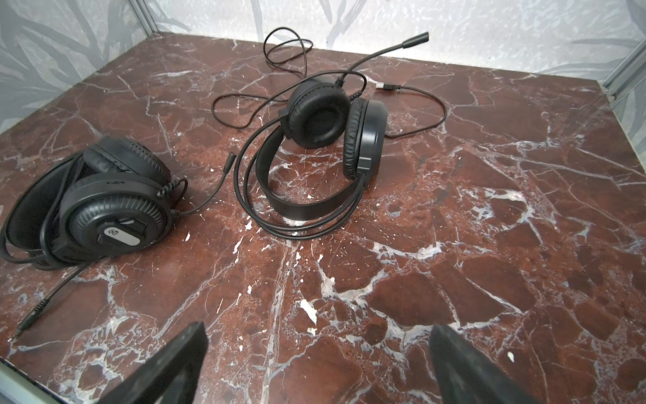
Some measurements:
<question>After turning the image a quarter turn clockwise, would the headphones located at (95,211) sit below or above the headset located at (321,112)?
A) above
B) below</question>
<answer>A</answer>
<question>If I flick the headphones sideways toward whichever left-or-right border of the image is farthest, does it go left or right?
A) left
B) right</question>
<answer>B</answer>
